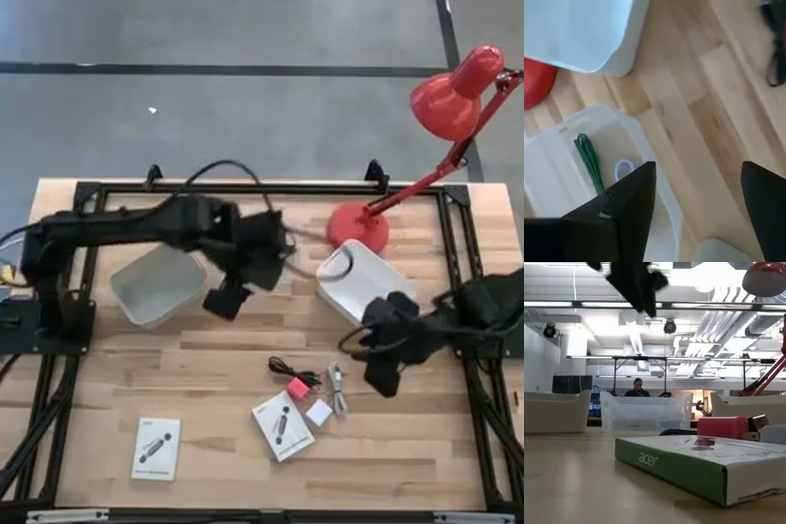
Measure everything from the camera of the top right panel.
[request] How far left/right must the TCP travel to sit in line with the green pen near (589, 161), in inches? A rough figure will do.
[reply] 6 in to the left
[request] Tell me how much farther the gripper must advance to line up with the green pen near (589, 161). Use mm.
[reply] 208 mm
